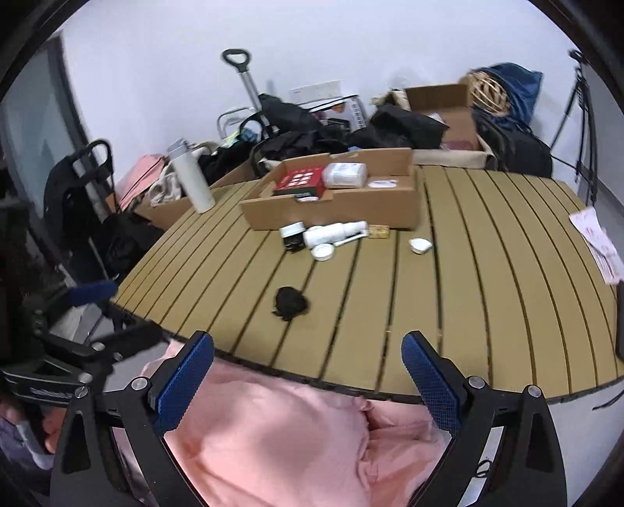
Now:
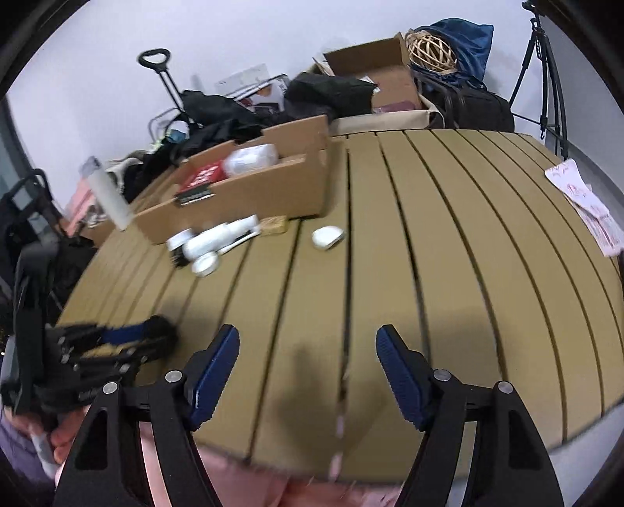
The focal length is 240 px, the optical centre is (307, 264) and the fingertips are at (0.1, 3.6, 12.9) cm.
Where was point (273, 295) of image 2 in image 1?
[386, 283]
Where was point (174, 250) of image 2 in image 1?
[287, 237]
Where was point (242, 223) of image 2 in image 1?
[354, 225]
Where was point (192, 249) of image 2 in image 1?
[310, 239]
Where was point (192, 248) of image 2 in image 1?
[309, 238]
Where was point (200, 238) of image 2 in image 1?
[317, 231]
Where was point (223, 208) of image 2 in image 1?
[332, 211]
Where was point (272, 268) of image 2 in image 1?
[382, 262]
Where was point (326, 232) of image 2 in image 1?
[419, 241]
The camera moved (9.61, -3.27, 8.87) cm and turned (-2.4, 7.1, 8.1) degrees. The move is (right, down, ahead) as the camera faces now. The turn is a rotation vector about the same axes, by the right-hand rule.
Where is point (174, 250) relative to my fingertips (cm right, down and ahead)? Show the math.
In image 1: (287, 237)
Lens distortion: too large to triangulate
Estimated depth ≈ 29.1 cm
Right of the camera ≈ -18.2 cm
Down from the camera ≈ -2.0 cm
Offset = (right, down, depth) - fingertips = (-18.2, -2.0, 29.1) - (0.1, 3.6, 12.9) = (-18.3, -5.6, 16.2) cm
Between the fingers? no
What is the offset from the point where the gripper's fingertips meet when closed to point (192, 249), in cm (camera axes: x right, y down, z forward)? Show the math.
In image 1: (310, 239)
Lens distortion: too large to triangulate
Estimated depth ≈ 27.1 cm
Right of the camera ≈ -14.1 cm
Down from the camera ≈ -1.9 cm
Offset = (right, down, depth) - fingertips = (-14.1, -1.9, 27.1) - (0.1, 3.6, 12.9) = (-14.2, -5.5, 14.2) cm
Between the fingers? no
